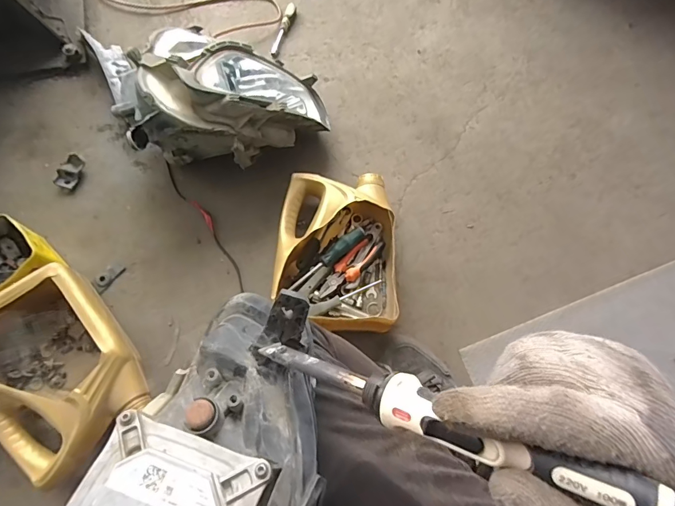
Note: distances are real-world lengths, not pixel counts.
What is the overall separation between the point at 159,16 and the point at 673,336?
1.302m

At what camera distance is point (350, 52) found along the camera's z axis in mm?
970

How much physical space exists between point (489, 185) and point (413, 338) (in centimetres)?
36.5

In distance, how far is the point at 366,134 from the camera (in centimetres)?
88.1

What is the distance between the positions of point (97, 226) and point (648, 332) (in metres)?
1.057

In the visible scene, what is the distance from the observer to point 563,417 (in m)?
0.161

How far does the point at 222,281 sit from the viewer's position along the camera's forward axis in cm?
75.4

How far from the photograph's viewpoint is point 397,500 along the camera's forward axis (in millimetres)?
295

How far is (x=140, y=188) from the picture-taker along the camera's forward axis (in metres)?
0.819

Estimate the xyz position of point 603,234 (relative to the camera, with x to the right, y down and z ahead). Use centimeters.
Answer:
(53.3, -3.6, 81.1)

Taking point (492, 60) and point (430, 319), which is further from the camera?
point (492, 60)

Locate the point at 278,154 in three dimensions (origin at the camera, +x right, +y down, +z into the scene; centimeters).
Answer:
(-12.4, -20.8, 85.3)

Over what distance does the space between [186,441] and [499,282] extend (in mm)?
668

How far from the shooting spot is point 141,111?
698 millimetres

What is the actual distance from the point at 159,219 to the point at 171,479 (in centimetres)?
64.8

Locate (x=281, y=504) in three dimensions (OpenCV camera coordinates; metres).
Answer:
(-0.032, 0.144, 0.232)

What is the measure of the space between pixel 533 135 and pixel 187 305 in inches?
31.60

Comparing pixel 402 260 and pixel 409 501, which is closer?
pixel 409 501

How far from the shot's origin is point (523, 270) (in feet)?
2.573

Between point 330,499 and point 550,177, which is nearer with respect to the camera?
point 330,499

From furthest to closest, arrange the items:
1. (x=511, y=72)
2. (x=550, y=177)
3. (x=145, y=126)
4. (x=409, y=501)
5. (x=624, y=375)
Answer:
(x=511, y=72) → (x=550, y=177) → (x=145, y=126) → (x=409, y=501) → (x=624, y=375)

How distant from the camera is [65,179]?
2.641 feet

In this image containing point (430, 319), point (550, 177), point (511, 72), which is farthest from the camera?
point (511, 72)
